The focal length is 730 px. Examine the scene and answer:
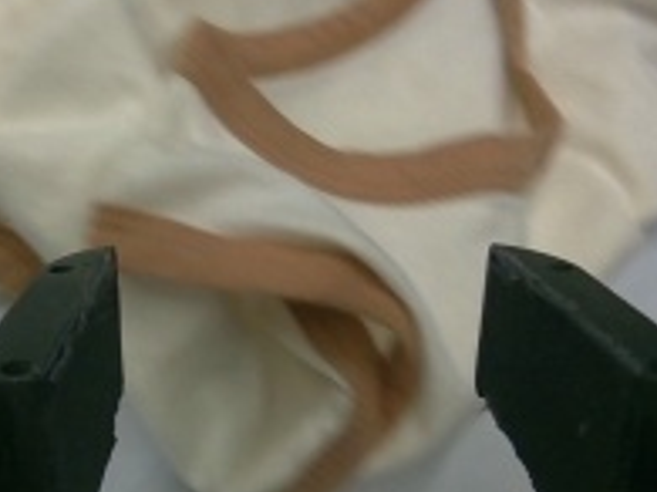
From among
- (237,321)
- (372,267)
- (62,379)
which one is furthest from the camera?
(237,321)

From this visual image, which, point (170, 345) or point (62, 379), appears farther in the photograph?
point (170, 345)

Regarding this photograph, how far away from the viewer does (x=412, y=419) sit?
0.510 ft

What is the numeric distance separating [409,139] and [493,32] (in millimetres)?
48

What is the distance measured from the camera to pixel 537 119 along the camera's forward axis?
20.6 cm

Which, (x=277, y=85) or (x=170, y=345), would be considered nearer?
(x=170, y=345)

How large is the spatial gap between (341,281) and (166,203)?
36 millimetres

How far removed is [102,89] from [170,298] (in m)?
0.051

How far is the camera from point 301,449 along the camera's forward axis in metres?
0.144

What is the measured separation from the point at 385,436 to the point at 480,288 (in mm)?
48

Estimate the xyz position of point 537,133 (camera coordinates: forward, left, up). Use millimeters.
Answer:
(202, -55, 30)

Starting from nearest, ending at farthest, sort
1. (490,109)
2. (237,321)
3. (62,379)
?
(62,379), (237,321), (490,109)

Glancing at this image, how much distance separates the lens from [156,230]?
12.0 centimetres

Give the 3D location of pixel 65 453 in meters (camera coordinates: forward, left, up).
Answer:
(0.070, 0.026, -0.021)

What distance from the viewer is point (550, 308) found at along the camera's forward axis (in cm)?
8.5

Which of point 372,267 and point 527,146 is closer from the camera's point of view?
point 372,267

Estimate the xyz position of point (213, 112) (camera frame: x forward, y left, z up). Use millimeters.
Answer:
(165, 26, 30)

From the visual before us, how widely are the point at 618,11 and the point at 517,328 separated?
0.584ft

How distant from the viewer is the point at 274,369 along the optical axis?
149 mm

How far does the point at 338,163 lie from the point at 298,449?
0.072 m

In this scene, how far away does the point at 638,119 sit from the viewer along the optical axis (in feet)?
0.715

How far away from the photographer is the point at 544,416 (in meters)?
0.083

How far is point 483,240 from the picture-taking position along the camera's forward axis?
18.8 centimetres
